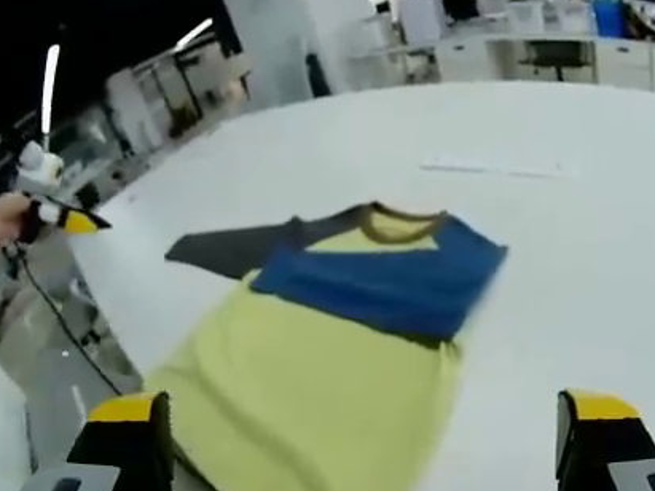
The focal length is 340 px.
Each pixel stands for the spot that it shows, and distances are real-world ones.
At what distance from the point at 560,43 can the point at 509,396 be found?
130.68 inches

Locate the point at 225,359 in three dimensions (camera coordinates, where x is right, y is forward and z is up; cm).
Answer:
(-12.9, 39.3, -14.0)

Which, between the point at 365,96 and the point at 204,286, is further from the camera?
the point at 365,96

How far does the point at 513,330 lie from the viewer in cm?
28.7

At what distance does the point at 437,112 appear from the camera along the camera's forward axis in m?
0.82

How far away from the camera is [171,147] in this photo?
5718 millimetres

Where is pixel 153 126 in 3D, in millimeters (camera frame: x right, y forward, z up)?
(-3296, 5478, 2195)

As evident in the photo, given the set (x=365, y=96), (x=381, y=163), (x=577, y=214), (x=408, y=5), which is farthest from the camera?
(x=408, y=5)

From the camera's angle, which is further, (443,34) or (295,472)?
(443,34)

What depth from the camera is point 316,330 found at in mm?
385

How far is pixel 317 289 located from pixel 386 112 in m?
0.70

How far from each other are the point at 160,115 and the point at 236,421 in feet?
21.63

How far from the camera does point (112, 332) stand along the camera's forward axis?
1.813 feet

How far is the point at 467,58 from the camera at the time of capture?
1.99 m

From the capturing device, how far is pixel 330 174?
71.3cm

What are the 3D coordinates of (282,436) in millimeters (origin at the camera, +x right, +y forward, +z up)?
(-47, 288, -182)

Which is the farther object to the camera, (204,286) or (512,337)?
(204,286)

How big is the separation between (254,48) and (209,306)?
331.4 centimetres

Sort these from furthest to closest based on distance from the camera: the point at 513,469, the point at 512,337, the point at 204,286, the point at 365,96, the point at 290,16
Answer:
the point at 290,16, the point at 365,96, the point at 204,286, the point at 512,337, the point at 513,469

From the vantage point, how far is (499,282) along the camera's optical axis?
1.114 ft

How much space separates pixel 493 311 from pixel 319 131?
2.722 feet

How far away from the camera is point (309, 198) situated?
65.7cm

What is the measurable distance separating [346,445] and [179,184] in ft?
3.73
